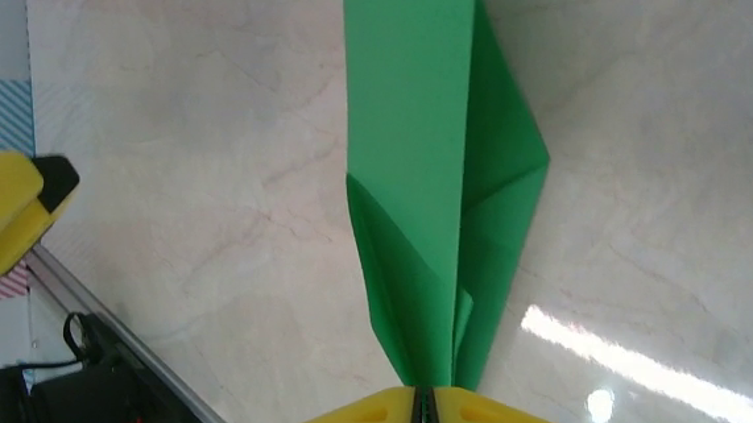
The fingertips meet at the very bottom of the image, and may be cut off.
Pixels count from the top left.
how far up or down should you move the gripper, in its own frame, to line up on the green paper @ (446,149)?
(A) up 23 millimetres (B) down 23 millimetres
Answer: A
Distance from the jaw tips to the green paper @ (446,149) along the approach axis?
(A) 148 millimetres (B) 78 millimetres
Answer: B
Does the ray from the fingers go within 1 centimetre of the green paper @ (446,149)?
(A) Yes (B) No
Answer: B
